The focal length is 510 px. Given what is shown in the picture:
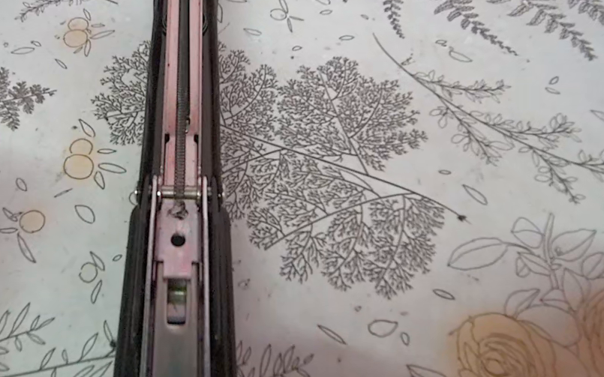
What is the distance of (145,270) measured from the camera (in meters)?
0.12

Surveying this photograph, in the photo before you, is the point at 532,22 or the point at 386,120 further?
the point at 532,22

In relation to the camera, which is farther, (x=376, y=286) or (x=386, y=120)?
(x=386, y=120)

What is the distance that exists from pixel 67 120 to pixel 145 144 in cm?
4.7

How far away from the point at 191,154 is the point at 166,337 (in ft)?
0.17

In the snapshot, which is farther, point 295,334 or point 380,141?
point 380,141

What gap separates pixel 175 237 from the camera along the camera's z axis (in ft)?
0.43

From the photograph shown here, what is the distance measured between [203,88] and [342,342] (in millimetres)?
83

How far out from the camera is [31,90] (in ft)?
0.57

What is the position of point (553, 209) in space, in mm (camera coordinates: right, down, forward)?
(78, 6, 193)

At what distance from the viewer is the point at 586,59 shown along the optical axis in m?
0.23

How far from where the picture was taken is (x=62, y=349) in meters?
0.14

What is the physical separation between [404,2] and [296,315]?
14.1 centimetres

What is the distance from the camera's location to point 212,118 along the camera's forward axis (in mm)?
156

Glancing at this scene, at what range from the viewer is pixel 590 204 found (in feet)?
0.64

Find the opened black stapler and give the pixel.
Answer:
(181,77)

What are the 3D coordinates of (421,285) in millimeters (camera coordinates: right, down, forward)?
(33, 27, 170)

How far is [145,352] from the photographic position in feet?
0.38
